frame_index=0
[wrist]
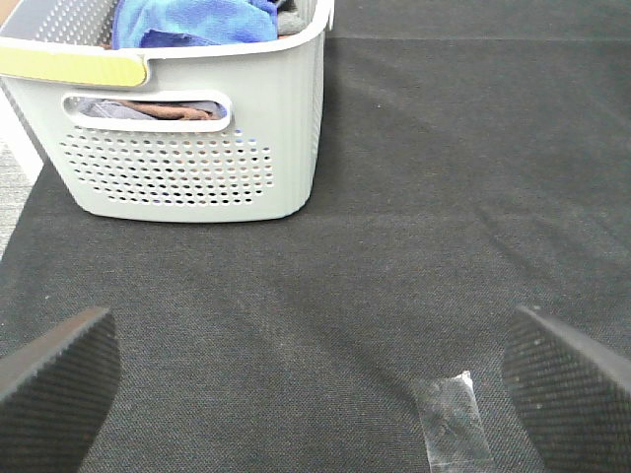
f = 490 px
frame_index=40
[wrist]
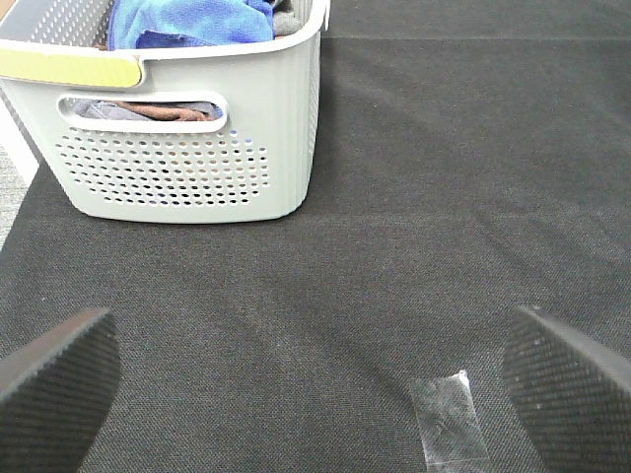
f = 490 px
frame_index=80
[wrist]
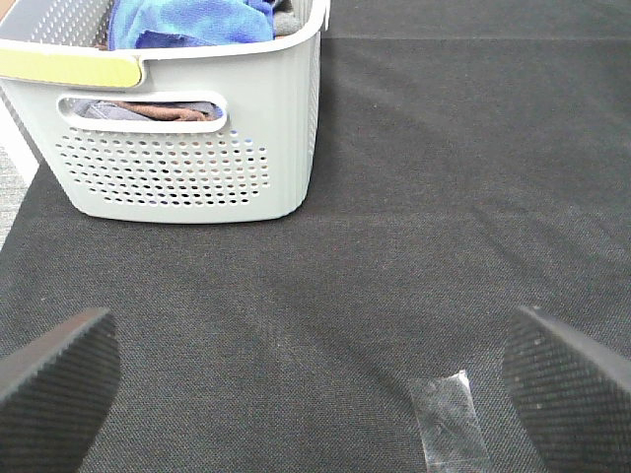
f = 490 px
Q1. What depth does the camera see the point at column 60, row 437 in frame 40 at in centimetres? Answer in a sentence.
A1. Measured from the camera, the point at column 60, row 437 in frame 40 is 9.5 centimetres away.

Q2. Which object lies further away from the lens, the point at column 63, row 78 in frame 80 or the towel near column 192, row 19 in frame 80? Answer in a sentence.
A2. Ranking the point at column 63, row 78 in frame 80 and the towel near column 192, row 19 in frame 80 by depth, the farther comes out as the towel near column 192, row 19 in frame 80.

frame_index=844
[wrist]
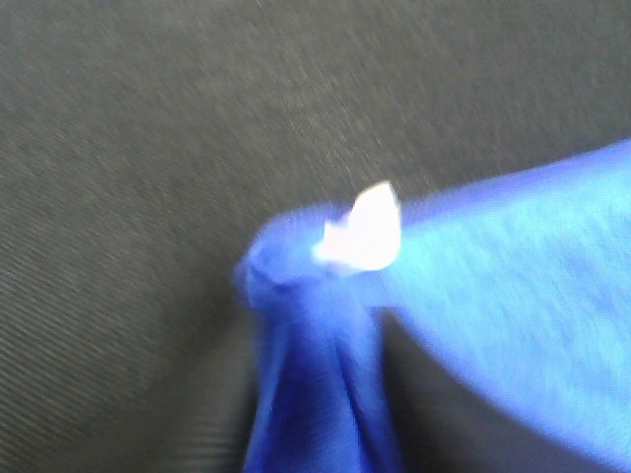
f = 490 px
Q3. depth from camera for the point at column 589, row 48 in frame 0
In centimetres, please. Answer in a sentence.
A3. The point at column 589, row 48 in frame 0 is at a depth of 66.8 centimetres.

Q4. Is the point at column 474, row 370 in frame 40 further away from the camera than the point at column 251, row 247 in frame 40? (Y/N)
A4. N

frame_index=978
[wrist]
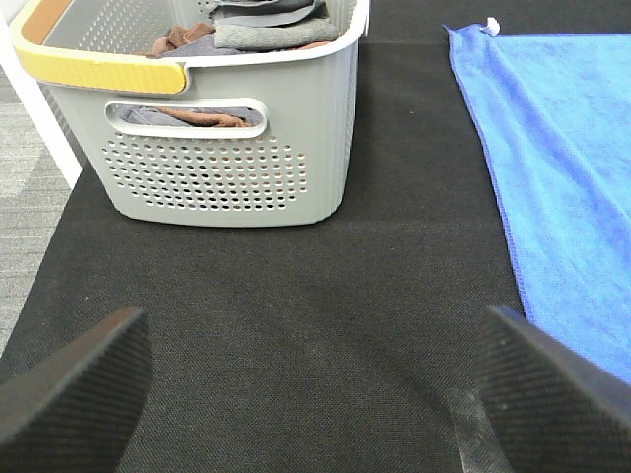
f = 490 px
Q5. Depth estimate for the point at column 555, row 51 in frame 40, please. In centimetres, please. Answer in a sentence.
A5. The depth of the point at column 555, row 51 in frame 40 is 66.4 centimetres.

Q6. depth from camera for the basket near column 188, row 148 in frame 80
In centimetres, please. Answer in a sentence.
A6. The distance between the lens and the basket near column 188, row 148 in frame 80 is 38.2 centimetres.

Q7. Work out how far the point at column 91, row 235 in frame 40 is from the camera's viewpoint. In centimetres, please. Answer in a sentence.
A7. The point at column 91, row 235 in frame 40 has a depth from the camera of 45.8 centimetres.

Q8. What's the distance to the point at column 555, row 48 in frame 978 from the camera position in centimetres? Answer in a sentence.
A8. The point at column 555, row 48 in frame 978 sits 66.4 centimetres from the camera.

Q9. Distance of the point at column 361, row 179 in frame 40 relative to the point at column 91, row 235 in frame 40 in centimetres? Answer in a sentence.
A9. The distance separating the point at column 91, row 235 in frame 40 and the point at column 361, row 179 in frame 40 is roughly 26.8 centimetres.

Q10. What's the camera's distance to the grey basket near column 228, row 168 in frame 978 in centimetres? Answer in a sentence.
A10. The range from the camera to the grey basket near column 228, row 168 in frame 978 is 40.4 centimetres.

